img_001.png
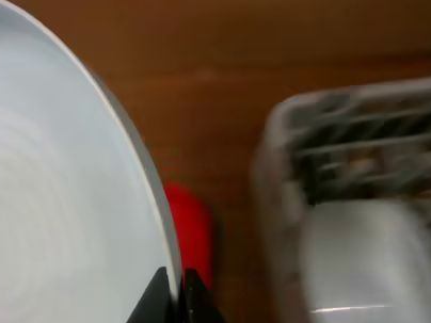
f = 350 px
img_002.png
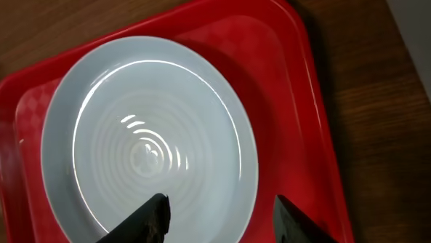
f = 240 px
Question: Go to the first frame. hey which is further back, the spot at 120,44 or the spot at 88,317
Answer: the spot at 120,44

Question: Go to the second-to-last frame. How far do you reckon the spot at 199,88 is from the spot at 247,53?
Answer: 62 millimeters

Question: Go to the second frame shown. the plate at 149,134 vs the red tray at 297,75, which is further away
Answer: the plate

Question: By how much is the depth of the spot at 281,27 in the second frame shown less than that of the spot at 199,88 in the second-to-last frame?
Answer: 228 millimeters

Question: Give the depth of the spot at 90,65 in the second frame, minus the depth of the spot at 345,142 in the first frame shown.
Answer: -128 millimeters

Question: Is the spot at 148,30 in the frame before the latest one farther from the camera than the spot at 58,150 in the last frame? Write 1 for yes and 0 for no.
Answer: 1

